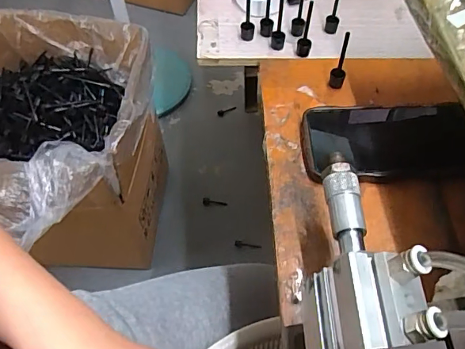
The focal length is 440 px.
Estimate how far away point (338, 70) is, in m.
0.418
